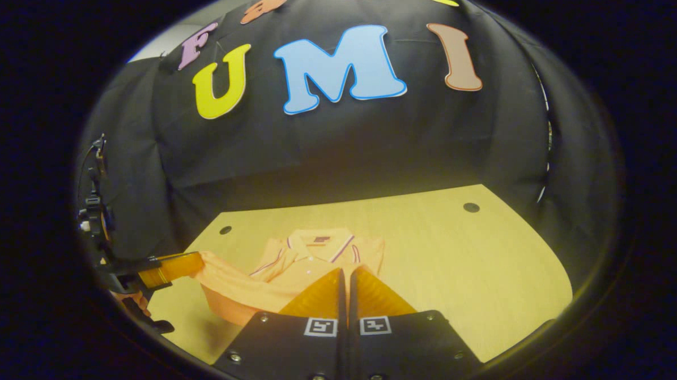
### Check whether point (379, 67) lies at a greater depth than point (191, 183).
No

### depth from camera for point (394, 243)
Use cm. Number only.
39.1

### Which would the camera see as farther away: point (433, 228) or point (255, 231)?
point (255, 231)

